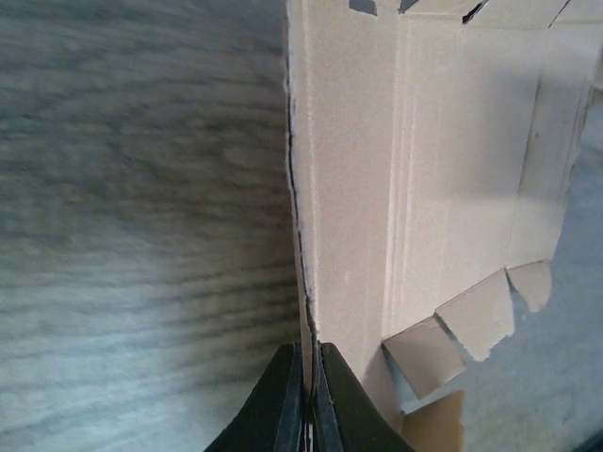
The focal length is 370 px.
Prompt: Judging from the image, how far is the point at 419,158 from the point at 89,289, in m?
Response: Measured point to point, the point at 419,158 and the point at 89,289 are 0.172 meters apart.

Prompt: Tell me how far it is between the point at 34,142 and the point at 457,130. In m, please.
Response: The point at 34,142 and the point at 457,130 sit about 0.208 meters from each other.

Prompt: Range to the point at 34,142, in m?
Response: From the viewpoint of this photo, the point at 34,142 is 0.129 meters away.

